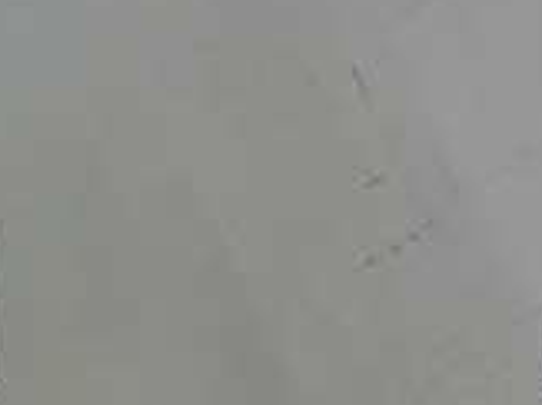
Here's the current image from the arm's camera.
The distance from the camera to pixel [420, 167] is 29 centimetres.
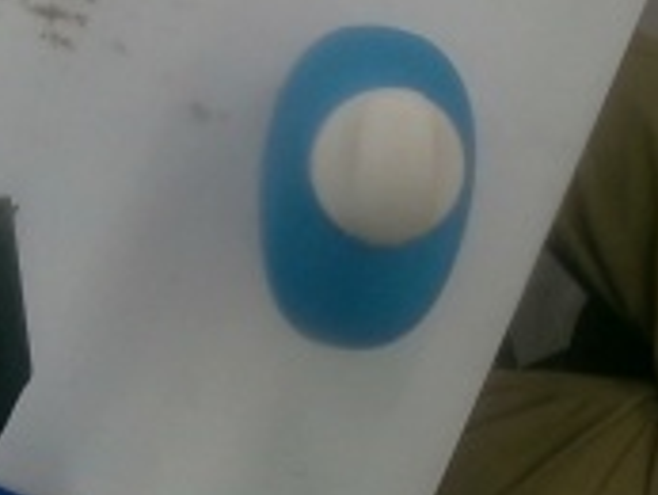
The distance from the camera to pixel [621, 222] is 53 centimetres.
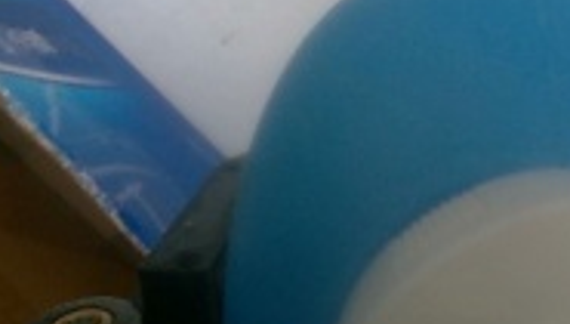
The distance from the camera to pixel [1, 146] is 45 centimetres.
